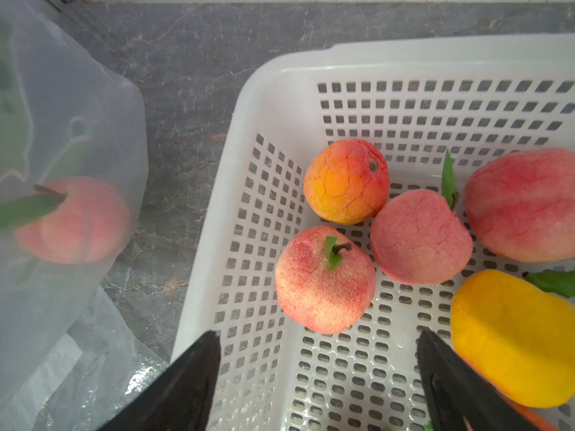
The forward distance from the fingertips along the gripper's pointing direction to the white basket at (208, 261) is 0.055 meters.
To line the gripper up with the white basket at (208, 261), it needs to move 0.067 meters left.
